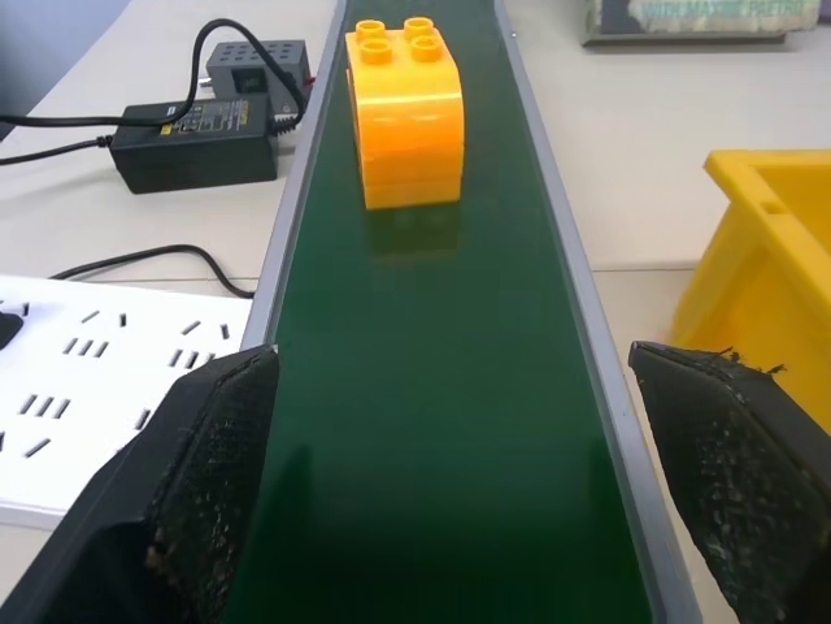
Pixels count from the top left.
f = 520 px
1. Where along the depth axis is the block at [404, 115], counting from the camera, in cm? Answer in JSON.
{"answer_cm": 15.8}
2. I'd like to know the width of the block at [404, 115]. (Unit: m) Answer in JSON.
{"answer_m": 0.033}
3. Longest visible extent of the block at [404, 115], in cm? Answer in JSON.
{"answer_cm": 6.3}
